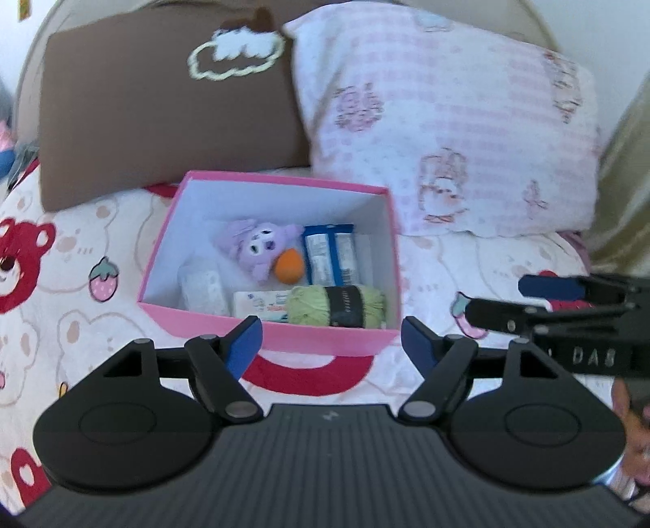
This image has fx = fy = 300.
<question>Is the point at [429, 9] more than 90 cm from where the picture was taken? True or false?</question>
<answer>false</answer>
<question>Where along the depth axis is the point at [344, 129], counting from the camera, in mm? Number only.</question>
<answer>429</answer>
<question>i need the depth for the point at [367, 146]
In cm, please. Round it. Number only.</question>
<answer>44</answer>
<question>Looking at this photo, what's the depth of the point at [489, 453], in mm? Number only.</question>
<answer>43</answer>
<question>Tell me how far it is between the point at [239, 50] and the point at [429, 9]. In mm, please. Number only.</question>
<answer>328</answer>
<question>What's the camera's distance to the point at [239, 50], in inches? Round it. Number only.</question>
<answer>15</answer>
